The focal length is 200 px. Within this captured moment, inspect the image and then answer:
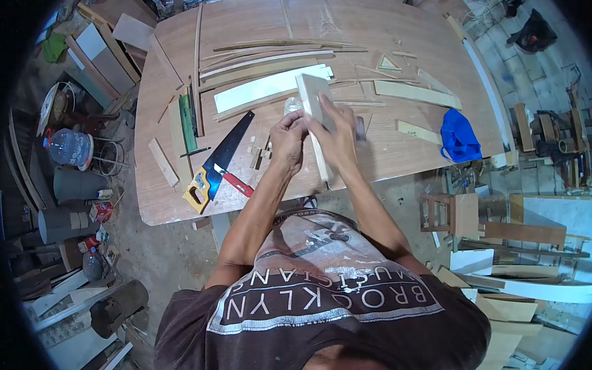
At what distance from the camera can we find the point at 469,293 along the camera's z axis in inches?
46.36

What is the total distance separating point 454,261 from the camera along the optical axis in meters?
1.492

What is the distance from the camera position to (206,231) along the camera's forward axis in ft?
4.856

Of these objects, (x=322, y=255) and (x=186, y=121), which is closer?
(x=322, y=255)

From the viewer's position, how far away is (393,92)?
0.745 meters

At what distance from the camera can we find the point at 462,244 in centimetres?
143.8

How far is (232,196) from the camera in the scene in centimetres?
70.2

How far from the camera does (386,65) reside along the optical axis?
29.75 inches

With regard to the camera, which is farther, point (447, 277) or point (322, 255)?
point (447, 277)

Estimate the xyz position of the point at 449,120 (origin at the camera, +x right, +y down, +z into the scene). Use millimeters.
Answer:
(717, -310, 707)

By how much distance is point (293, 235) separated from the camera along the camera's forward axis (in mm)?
372

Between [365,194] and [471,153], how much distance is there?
723 mm

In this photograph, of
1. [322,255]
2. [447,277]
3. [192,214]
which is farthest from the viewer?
[447,277]

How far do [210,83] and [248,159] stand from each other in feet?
1.232

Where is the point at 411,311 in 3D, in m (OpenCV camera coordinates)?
(0.125, 0.142, 0.162)

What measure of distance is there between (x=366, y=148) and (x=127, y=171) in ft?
6.433

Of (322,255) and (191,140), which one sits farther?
(191,140)

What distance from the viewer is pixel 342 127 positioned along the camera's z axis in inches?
13.43

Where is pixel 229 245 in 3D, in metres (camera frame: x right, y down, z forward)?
(-0.130, 0.116, 0.362)

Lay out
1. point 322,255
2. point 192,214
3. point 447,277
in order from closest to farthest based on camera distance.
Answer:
point 322,255
point 192,214
point 447,277

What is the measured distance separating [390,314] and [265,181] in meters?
0.294

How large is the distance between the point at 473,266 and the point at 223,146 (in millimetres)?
2351

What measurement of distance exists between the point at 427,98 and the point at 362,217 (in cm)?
78.1
